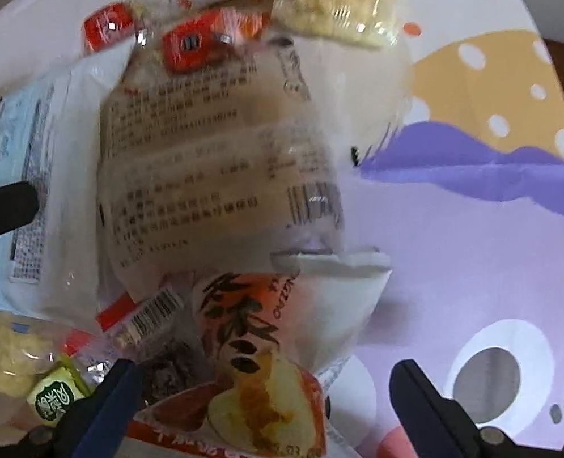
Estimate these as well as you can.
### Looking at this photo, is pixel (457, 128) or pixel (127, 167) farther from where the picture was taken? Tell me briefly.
It's pixel (457, 128).

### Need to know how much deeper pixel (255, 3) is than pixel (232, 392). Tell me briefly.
About 6.1 centimetres further away.

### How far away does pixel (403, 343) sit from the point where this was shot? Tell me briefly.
Its depth is about 14.6 centimetres.

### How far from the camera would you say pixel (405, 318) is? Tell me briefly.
Roughly 14.7 centimetres.

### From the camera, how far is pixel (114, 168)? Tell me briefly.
About 12.9 centimetres from the camera.

